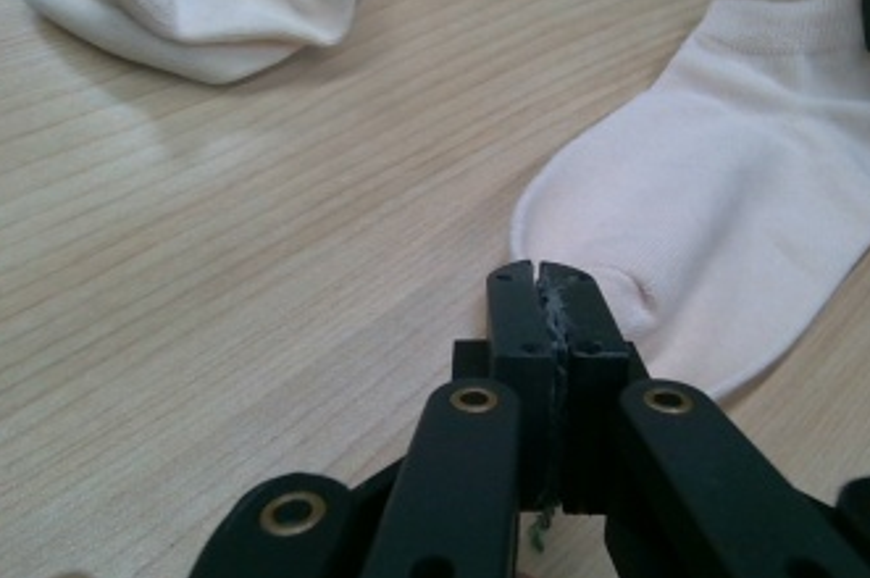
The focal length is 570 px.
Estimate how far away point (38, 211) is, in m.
0.126
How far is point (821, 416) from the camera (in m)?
0.132
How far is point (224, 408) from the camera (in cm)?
11.2
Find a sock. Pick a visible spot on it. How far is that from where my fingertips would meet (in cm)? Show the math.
Where the fingertips would meet: at (527, 340), depth ≈ 11.4 cm
Sock: at (721, 200), depth ≈ 15.5 cm
Ahead = object depth − fingertip depth = 15.5 − 11.4 = 4.1 cm
Right of the fingertips ≈ 5.6 cm
Down from the fingertips ≈ -3.5 cm
Straight-line distance = √(ahead² + right² + down²) = √(4.1² + 5.6² + (-3.5)²) = 7.8 cm
